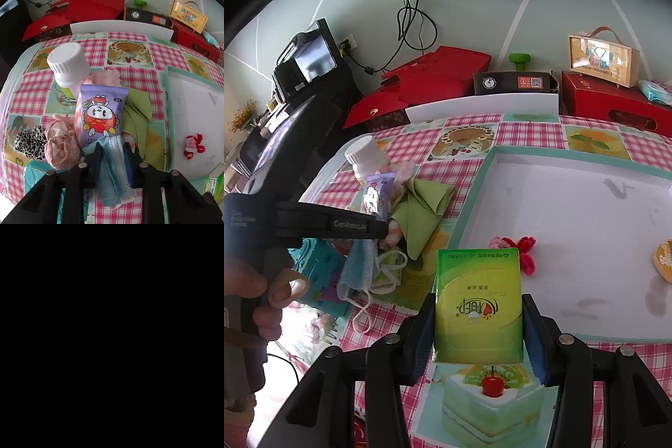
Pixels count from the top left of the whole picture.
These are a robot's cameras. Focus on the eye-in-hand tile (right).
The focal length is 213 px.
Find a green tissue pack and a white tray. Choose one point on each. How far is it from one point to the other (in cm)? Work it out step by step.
Green tissue pack: at (478, 307), depth ≈ 10.1 cm
White tray: at (576, 214), depth ≈ 22.4 cm
Gap across the image ≈ 13.2 cm
Depth gap = 22.4 − 10.1 = 12.3 cm
Total distance = √(gap across the image² + depth gap²) = √(13.2² + 12.3²) = 18.0 cm
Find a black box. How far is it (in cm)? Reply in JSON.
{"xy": [514, 82], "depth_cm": 37.7}
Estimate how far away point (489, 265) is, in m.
0.11
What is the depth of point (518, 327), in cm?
9.7
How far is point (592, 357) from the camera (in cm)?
6.6
